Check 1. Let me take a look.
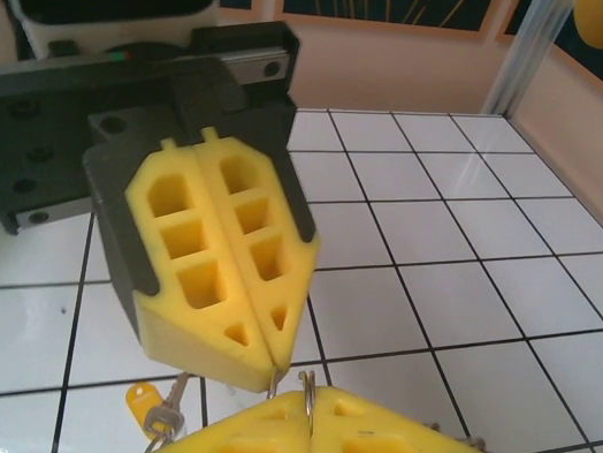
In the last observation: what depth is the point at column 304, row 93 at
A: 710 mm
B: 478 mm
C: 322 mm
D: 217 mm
A
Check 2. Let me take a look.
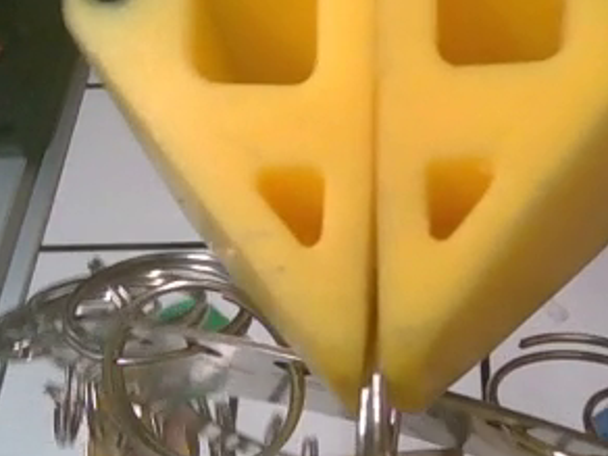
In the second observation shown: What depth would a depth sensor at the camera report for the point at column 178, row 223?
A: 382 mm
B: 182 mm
A
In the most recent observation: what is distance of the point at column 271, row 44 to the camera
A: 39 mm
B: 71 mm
B
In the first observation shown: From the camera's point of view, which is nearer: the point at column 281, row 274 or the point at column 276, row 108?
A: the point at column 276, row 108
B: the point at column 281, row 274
B
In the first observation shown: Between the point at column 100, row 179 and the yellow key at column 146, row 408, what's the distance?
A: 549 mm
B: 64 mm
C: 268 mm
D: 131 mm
C
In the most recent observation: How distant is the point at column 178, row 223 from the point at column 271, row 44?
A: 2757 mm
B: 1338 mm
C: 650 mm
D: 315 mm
D
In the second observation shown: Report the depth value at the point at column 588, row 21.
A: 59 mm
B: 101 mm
A
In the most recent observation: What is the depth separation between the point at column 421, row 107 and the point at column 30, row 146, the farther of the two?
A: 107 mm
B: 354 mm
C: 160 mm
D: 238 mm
B
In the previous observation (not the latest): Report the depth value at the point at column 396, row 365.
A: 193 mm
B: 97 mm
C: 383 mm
C
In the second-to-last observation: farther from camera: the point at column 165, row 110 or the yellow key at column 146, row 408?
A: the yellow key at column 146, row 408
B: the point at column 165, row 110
A
